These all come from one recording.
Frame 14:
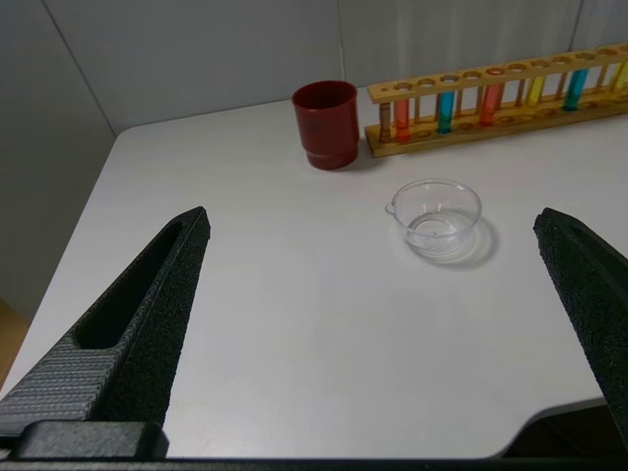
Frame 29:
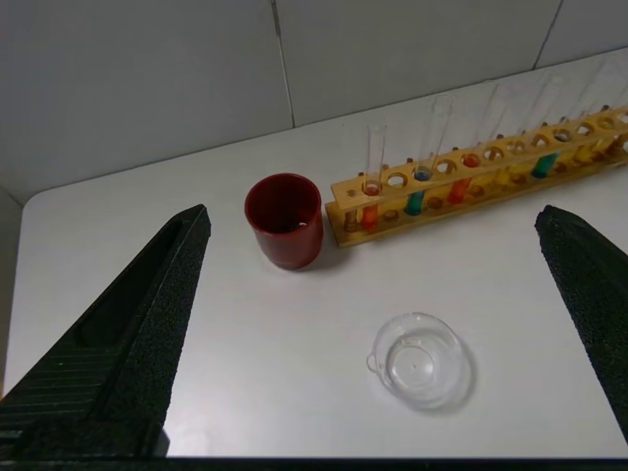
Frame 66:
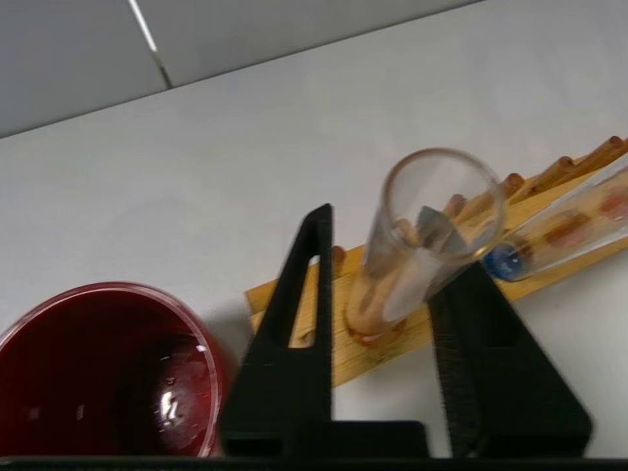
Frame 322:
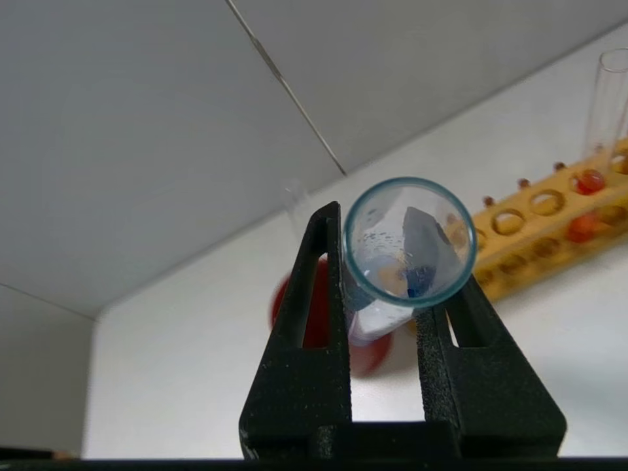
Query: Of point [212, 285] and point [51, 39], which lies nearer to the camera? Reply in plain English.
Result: Of point [212, 285] and point [51, 39], the one in front from the camera's view is point [51, 39].
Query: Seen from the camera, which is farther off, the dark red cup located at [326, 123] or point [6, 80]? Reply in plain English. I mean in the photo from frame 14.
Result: Of the dark red cup located at [326, 123] and point [6, 80], the one with the larger depth is point [6, 80].
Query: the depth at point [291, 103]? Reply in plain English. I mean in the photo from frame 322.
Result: Measured from the camera, point [291, 103] is 41.9 cm away.
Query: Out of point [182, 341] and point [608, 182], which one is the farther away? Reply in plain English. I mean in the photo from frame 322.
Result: Of point [182, 341] and point [608, 182], the one sitting further away is point [182, 341].
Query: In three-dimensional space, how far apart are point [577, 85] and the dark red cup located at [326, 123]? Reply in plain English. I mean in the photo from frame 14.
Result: Between point [577, 85] and the dark red cup located at [326, 123], the distance is 33.4 cm.
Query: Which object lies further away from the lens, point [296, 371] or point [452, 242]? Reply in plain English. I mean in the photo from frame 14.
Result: Out of point [296, 371] and point [452, 242], the one further from the camera is point [452, 242].
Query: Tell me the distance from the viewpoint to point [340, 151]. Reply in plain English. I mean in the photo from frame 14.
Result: Relative to the camera, point [340, 151] sits at a depth of 53.6 cm.
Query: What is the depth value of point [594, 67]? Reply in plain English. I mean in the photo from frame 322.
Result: Point [594, 67] is at a depth of 42.4 cm.
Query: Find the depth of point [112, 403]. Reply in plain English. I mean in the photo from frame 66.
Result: In camera coordinates, point [112, 403] has a depth of 21.5 cm.
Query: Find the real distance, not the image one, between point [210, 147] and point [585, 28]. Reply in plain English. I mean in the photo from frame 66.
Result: The distance from point [210, 147] to point [585, 28] is 31.1 cm.
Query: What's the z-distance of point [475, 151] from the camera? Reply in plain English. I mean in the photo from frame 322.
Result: The estimated depth of point [475, 151] from the camera is 44.3 cm.
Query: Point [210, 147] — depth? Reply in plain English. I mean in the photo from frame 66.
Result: The camera is separated from point [210, 147] by 28.3 cm.
